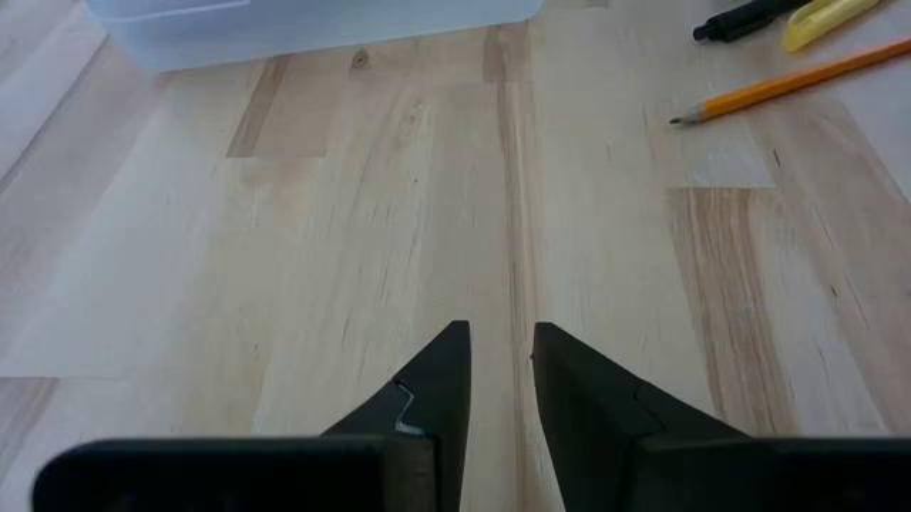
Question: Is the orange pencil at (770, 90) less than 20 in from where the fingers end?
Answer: yes

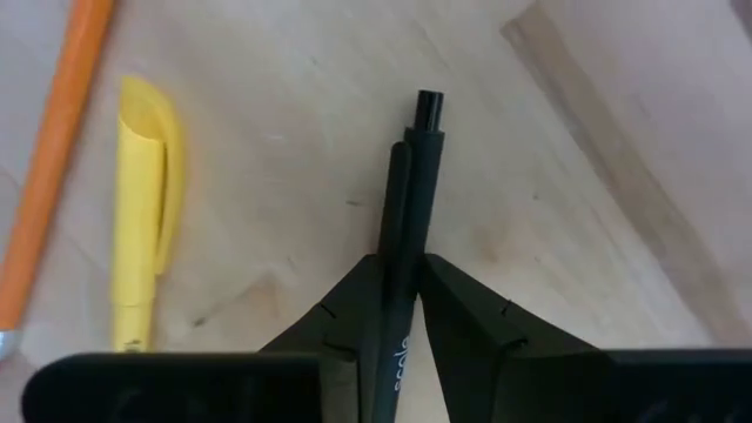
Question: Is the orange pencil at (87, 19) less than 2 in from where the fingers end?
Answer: no

